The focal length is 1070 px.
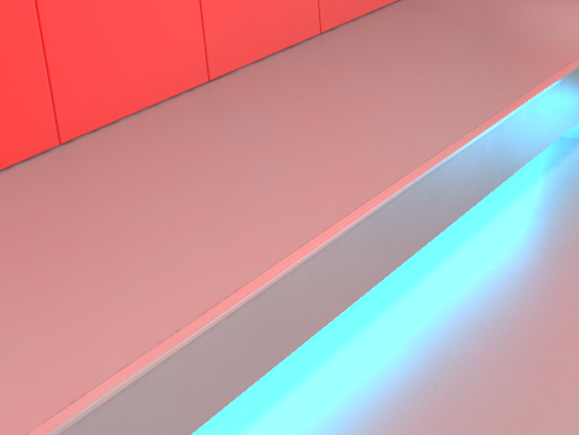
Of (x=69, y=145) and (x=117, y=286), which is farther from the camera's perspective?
(x=69, y=145)

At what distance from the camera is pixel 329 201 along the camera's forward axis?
1.94m

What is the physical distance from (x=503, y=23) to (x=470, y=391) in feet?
5.00

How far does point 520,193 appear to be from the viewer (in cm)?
252

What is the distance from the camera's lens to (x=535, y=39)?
2.84 meters

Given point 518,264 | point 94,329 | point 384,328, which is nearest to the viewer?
point 94,329

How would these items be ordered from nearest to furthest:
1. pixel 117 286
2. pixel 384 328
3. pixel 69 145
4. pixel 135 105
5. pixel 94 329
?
pixel 94 329 → pixel 117 286 → pixel 384 328 → pixel 69 145 → pixel 135 105

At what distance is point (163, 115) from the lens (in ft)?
8.16

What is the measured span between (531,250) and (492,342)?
0.39 m

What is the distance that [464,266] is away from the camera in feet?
7.22

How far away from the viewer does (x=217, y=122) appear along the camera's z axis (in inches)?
94.7

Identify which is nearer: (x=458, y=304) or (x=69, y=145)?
(x=458, y=304)

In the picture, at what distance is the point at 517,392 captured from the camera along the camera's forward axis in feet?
5.81

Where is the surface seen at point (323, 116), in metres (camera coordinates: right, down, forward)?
(0.08, -0.23, 2.38)

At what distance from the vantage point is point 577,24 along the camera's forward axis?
2943mm

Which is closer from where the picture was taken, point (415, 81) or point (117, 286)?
point (117, 286)

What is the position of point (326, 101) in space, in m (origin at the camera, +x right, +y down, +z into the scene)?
(0.09, -0.27, 2.48)

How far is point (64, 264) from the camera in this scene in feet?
5.87

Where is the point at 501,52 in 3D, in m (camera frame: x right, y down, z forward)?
(0.55, -0.43, 2.74)

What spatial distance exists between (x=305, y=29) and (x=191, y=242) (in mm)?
1318

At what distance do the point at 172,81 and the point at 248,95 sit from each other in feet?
0.62

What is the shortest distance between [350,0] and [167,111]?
0.89 meters

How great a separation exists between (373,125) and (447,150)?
0.23 meters
